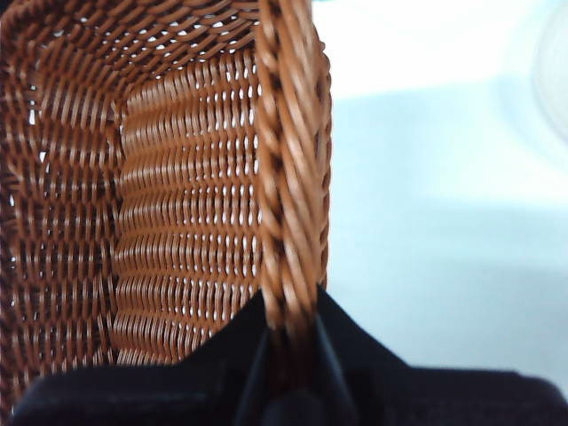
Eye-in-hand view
- Distance of the point at (38,164) from camera < 0.1 m? True or false?
- False.
- Tell me by how much the point at (476,14) is farther from the camera than the point at (196,70). Give it in m. Round it.
- The point at (476,14) is farther by 0.14 m.
- Need depth of the point at (508,89) from the camera. Give it in m. Round it.
- The depth is 0.32 m.
- Not the pixel distance, the real one: how far is the point at (9,48) from the point at (476,14), in m? Round it.
- Close to 0.36 m.
- Check whether the distance from the camera to the point at (179,66) exceeds 0.3 m. True or false?
- False.
- In this picture, how far from the camera is the point at (9,48), in m? Round it.
- About 0.21 m from the camera.
- What is the depth value of the point at (177,231), in m? Round it.
- I'd estimate 0.22 m.
